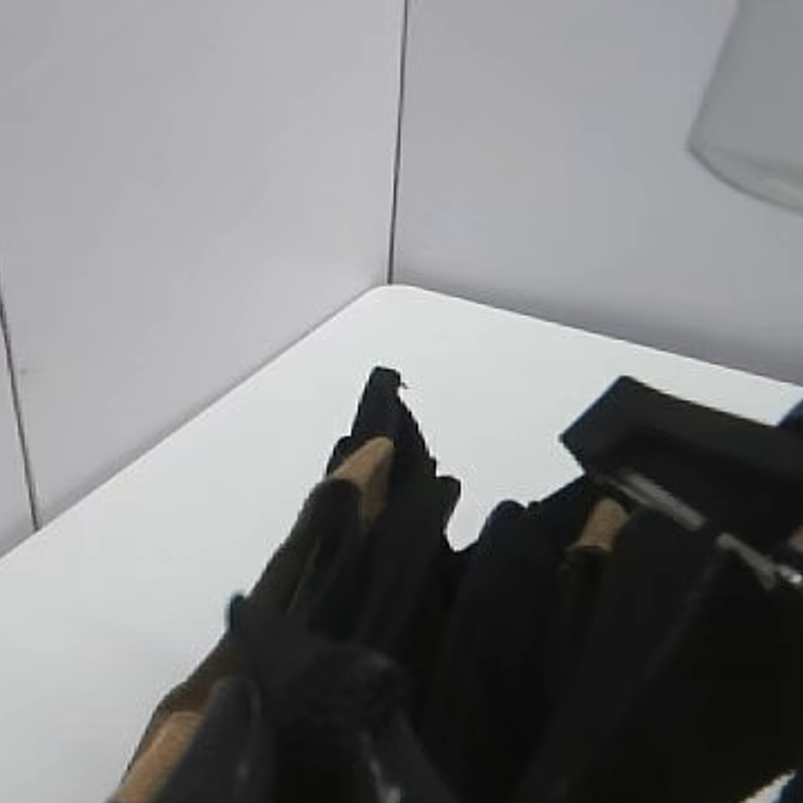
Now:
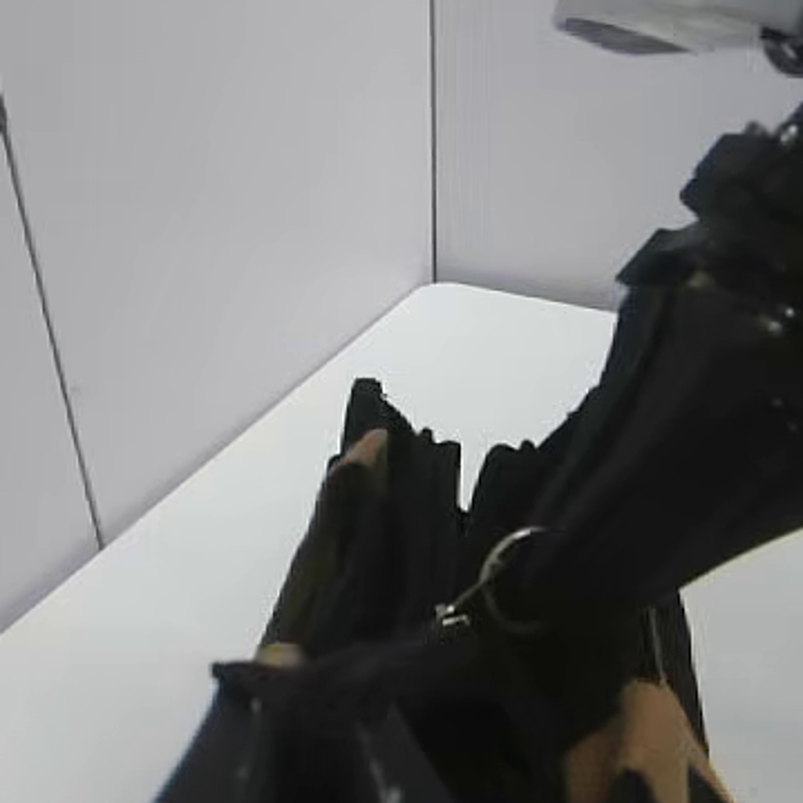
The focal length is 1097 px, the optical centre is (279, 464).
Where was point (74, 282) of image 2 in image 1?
[29, 251]
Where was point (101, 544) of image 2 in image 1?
[38, 523]
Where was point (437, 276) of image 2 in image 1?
[393, 278]
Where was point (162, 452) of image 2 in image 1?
[107, 437]
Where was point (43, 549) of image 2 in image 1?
out of view
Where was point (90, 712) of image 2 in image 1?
[18, 702]
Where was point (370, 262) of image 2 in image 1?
[330, 259]
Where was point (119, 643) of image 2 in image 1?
[52, 631]
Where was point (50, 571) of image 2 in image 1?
out of view
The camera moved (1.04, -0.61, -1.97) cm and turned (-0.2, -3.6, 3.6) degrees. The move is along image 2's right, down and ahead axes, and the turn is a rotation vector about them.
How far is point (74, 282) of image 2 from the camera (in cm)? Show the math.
In image 1: (29, 251)
Lens distortion: small
With the camera's turn undone = (29, 251) rotated by (0.2, 3.6, -3.6) degrees = (88, 264)
Disparity in y = 264 - 282 = -18 px
Pixels from centre = 264 - 464 = -200 px
Depth = (focal length * move down - pixels from centre * move ahead) / disparity = (1097 * (-0.61) - (-200) * (-1.97)) / (-18) = (-669.17 - 394) / (-18) = -1063.17 / (-18) = 59.1 cm
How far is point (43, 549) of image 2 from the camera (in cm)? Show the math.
In image 1: out of view, so can't triangulate
Estimated depth ≈ 62.2 cm
